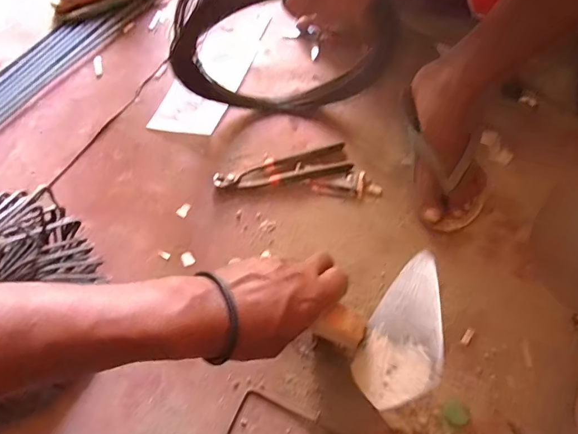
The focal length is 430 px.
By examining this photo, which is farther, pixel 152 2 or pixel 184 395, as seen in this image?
pixel 152 2

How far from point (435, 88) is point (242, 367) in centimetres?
47.8

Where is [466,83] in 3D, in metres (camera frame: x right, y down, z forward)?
(0.246, -0.185, 0.607)

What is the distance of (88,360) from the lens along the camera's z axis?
25.8 centimetres

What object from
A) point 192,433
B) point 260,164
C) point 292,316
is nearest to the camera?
point 292,316

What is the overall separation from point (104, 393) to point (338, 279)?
393 mm

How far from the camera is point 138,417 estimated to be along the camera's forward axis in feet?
1.78

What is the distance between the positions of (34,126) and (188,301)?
646mm

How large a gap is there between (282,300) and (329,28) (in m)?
0.70

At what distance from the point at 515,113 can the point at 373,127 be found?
0.873 feet

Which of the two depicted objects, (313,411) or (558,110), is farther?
(558,110)

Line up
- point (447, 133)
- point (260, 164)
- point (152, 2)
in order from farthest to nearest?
point (152, 2), point (260, 164), point (447, 133)

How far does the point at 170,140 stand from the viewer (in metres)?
0.74

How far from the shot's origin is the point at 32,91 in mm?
785

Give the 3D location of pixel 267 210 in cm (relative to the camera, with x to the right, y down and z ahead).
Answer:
(-3.5, -1.0, 67.8)

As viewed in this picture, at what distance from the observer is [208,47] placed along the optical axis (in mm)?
811

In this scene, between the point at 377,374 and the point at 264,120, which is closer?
the point at 377,374

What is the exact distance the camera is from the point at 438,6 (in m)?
0.78

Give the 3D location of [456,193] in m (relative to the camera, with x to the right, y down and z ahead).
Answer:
(0.255, -0.036, 0.663)

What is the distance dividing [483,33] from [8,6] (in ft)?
2.90

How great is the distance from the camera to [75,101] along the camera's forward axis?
2.554ft

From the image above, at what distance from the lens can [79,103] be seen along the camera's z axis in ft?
2.55

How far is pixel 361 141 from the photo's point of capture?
750mm
